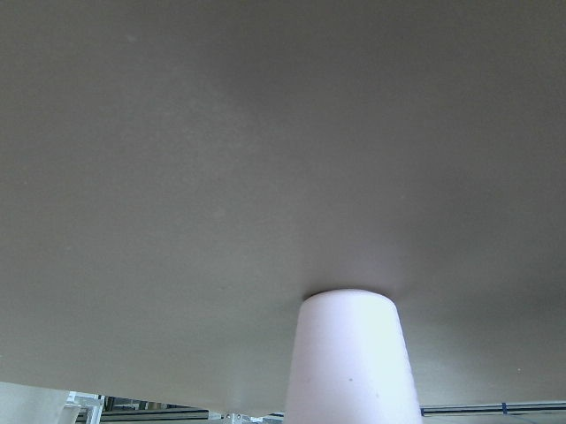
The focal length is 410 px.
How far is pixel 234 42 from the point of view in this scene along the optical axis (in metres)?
0.089

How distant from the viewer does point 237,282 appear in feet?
0.729

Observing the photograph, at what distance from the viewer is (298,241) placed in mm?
177

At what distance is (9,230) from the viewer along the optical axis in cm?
17.0

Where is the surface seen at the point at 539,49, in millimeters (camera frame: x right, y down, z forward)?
(56, -36, 90)

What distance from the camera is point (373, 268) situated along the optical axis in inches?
7.99

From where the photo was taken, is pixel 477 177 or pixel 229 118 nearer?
pixel 229 118

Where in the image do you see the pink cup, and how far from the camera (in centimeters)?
[355, 362], 19.7 centimeters

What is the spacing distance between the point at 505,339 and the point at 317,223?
26.4 cm

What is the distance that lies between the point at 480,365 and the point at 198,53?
47.7 centimetres

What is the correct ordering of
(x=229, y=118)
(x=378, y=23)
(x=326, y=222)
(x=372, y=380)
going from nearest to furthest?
1. (x=378, y=23)
2. (x=229, y=118)
3. (x=326, y=222)
4. (x=372, y=380)

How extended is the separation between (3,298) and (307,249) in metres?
0.200

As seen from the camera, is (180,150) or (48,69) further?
(180,150)

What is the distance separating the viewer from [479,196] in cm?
14.3

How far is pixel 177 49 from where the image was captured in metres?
0.091

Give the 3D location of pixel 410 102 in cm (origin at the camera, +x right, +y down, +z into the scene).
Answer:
(3.2, -2.9, 10.4)

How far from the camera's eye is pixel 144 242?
0.179 metres

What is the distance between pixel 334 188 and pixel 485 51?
0.062 meters
